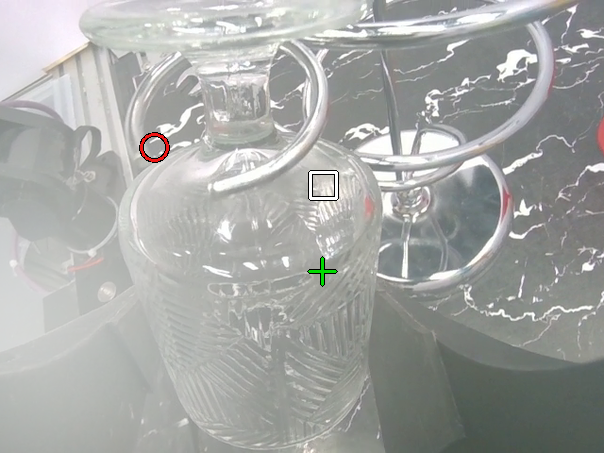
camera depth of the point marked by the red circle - 17.8in
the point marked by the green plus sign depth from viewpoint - 3.7in
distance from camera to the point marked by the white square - 3.9in
